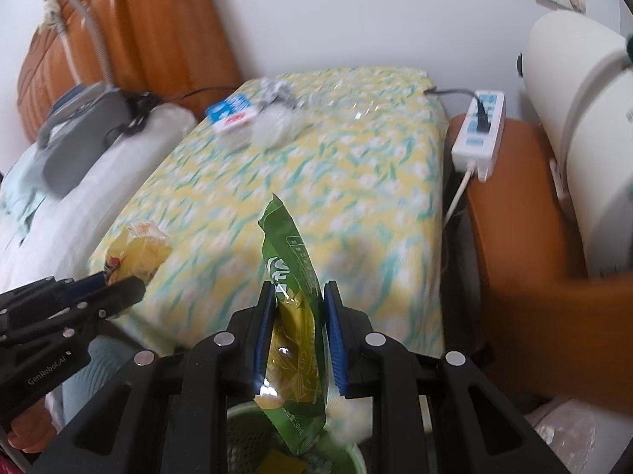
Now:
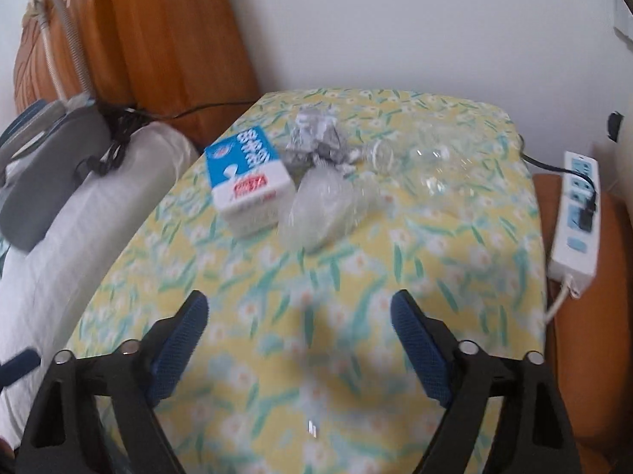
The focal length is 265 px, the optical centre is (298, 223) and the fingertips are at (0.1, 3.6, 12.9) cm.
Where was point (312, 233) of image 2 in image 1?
[270, 138]
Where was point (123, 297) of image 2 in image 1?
[148, 201]
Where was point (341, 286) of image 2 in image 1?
[287, 163]
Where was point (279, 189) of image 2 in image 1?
[251, 118]
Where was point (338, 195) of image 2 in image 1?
[283, 115]
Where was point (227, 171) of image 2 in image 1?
[222, 115]
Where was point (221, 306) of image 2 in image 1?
[216, 185]
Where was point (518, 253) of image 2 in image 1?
[405, 139]
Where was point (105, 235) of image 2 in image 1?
[133, 174]
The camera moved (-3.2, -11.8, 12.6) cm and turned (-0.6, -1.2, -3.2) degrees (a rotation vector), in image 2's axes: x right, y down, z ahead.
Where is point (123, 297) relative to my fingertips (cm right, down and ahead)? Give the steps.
Match in image 1: (148, 201)
Lens distortion: too large to triangulate
Depth ≈ 20.8 cm
Right of the camera ≈ -17.0 cm
Down from the camera ≈ 7.2 cm
Offset = (right, down, depth) - fingertips = (-17.0, 7.2, 20.8) - (0.1, 3.6, 12.9) = (-17.1, 3.6, 7.9) cm
Between the fingers? no
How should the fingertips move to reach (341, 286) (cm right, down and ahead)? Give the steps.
Match in image 1: (287, 163)
Lens distortion: small
With the camera's turn undone = (287, 163) rotated by (0.6, 1.2, 3.2) degrees = (296, 160)
Shift in y = 160 - 286 = -126 px
Pixels from centre = 160 - 223 = -63 px
Depth = (focal length × move down - pixels from centre × move ahead) / shift = (265 × (-11.8) - (-63) × 12.6) / (-126) = (-3127 - (-793.8)) / (-126) = -2333.2 / (-126) = 18.5 cm
Right of the camera = (x - centre x) × depth / focal length = (341 - 298) × 18.5 / 265 = 3.0 cm
Down from the camera = (y - centre y) × depth / focal length = (286 - 223) × 18.5 / 265 = 4.4 cm
Offset = (right, down, depth) - fingertips = (3.0, 4.4, 18.5) - (0.1, 3.6, 12.9) = (2.9, 0.8, 5.6) cm
Between the fingers? no
